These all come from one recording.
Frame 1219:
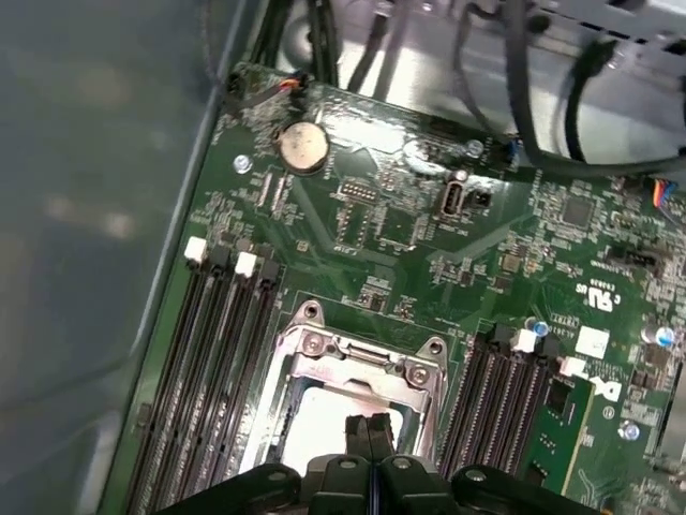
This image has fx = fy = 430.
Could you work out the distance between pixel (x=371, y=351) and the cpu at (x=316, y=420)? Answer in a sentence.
Pixel (x=371, y=351) and the cpu at (x=316, y=420) are 3.6cm apart.
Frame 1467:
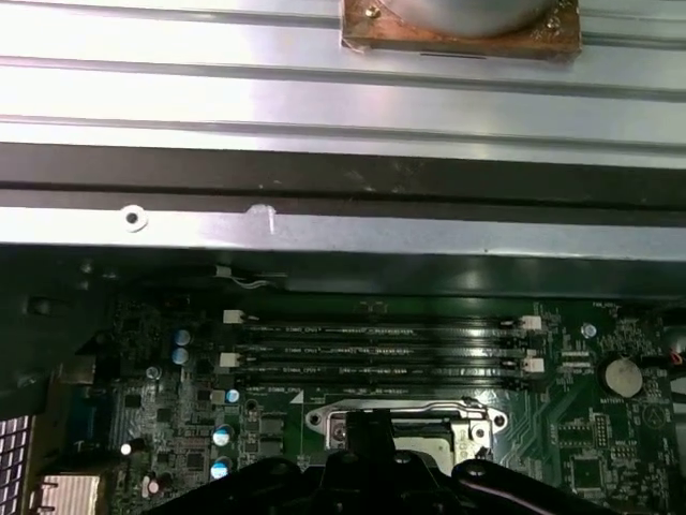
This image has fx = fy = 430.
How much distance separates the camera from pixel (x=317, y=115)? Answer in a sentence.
The image puts pixel (x=317, y=115) at a depth of 26.5cm.
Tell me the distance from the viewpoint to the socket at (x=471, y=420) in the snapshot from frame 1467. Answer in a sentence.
Relative to the camera, the socket at (x=471, y=420) in the snapshot from frame 1467 sits at a depth of 21.2cm.
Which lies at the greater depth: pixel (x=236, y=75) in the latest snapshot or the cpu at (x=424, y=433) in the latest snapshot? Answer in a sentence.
In terms of distance to the camera, between pixel (x=236, y=75) in the latest snapshot and the cpu at (x=424, y=433) in the latest snapshot the larger belongs to pixel (x=236, y=75) in the latest snapshot.
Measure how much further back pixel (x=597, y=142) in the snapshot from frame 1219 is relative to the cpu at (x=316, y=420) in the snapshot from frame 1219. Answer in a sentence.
The depth of pixel (x=597, y=142) in the snapshot from frame 1219 minus the depth of the cpu at (x=316, y=420) in the snapshot from frame 1219 comes out to 2.7cm.
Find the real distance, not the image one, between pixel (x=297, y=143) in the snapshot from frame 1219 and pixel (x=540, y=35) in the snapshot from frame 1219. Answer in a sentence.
The estimated distance from pixel (x=540, y=35) in the snapshot from frame 1219 to pixel (x=297, y=143) in the snapshot from frame 1219 is 12.9cm.
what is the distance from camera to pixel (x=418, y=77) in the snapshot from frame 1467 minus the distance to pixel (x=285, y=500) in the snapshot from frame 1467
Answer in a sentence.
The difference in camera distance, pixel (x=418, y=77) in the snapshot from frame 1467 minus pixel (x=285, y=500) in the snapshot from frame 1467, is 17.3cm.
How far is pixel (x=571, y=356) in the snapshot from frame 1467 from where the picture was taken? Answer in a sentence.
The camera is separated from pixel (x=571, y=356) in the snapshot from frame 1467 by 22.6cm.
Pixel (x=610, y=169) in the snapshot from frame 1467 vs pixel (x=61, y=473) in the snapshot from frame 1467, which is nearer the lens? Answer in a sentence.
Depth-wise, of pixel (x=610, y=169) in the snapshot from frame 1467 and pixel (x=61, y=473) in the snapshot from frame 1467, the nearer is pixel (x=610, y=169) in the snapshot from frame 1467.
